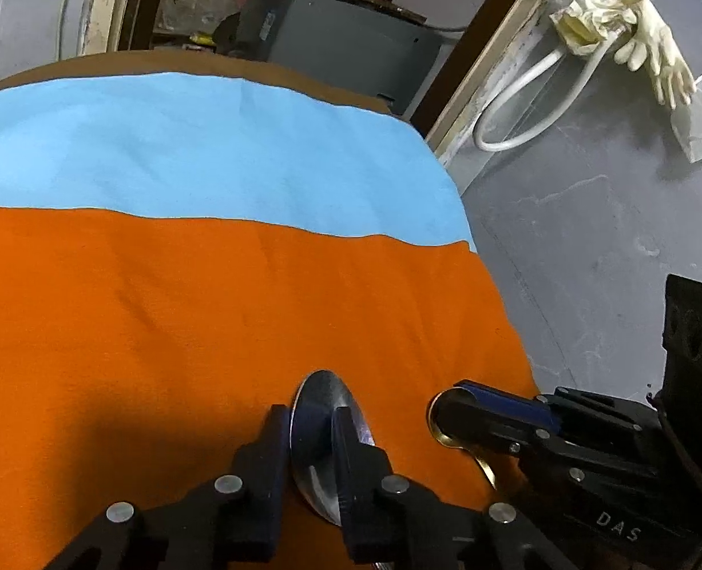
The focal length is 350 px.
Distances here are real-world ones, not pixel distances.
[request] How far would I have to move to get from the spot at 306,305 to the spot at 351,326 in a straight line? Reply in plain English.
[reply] About 0.8 in, straight-line.
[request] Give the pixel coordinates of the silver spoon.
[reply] 316,439
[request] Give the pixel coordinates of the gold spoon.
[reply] 480,461
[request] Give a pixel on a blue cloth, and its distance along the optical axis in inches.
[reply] 155,154, 6.2 in
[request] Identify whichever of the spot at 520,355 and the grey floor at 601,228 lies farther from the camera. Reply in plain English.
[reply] I think the grey floor at 601,228.
